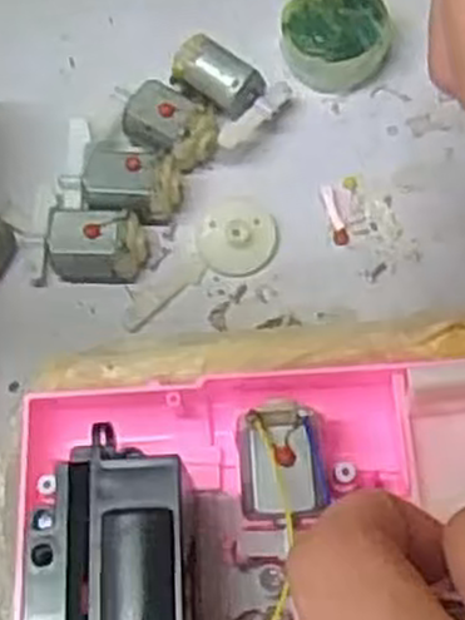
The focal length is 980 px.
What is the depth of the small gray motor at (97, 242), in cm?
28.9
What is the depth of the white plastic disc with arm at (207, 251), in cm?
28.9
